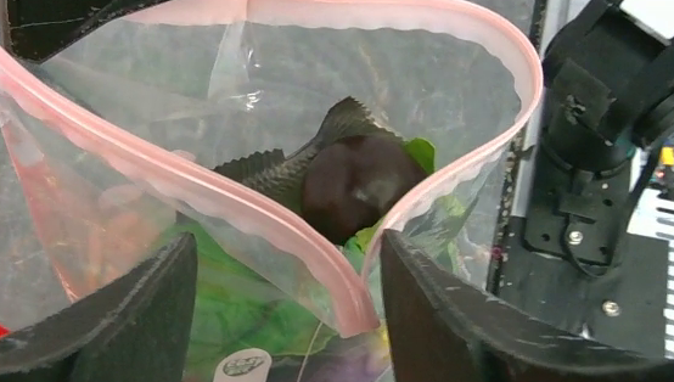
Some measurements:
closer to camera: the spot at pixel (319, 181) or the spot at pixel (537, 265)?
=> The spot at pixel (319, 181)
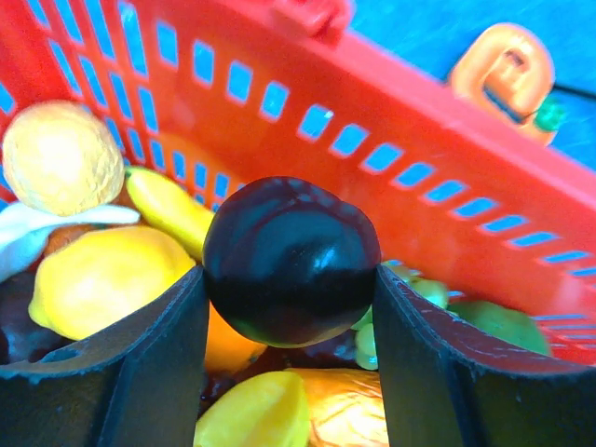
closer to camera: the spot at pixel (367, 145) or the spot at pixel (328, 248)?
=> The spot at pixel (328, 248)
